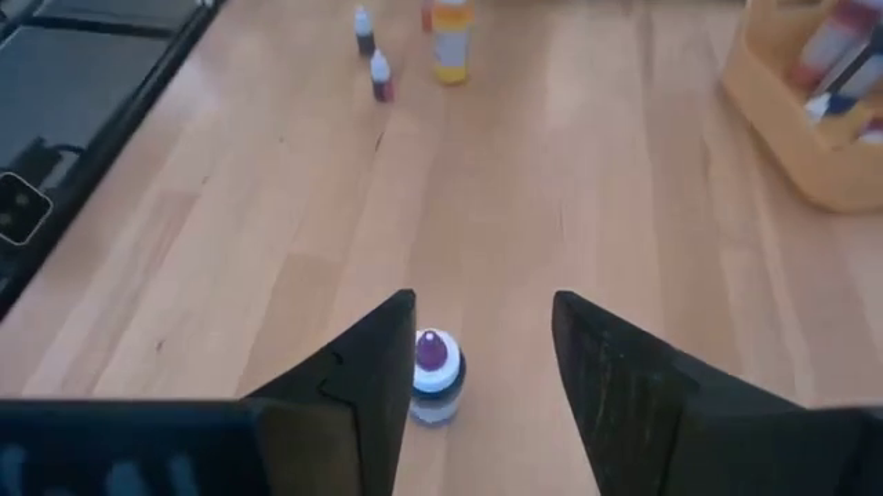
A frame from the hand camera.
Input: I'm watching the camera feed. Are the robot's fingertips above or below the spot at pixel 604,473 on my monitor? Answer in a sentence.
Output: The robot's fingertips appear above the spot at pixel 604,473 in the photo.
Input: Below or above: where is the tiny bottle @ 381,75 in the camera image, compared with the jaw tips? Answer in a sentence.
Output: The tiny bottle @ 381,75 appears above the jaw tips in the camera image.
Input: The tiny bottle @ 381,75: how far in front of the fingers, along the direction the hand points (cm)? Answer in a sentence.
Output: Along where the gripper points, the separation between its tips and the tiny bottle @ 381,75 is 33.0 cm.
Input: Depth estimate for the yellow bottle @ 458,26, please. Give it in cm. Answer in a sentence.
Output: From the look of it, the yellow bottle @ 458,26 is 38.2 cm from the camera.
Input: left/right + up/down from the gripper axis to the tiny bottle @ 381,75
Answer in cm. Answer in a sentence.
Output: To line the gripper up with the tiny bottle @ 381,75 in its own frame, it should move 6.4 cm to the left and 5.8 cm up.
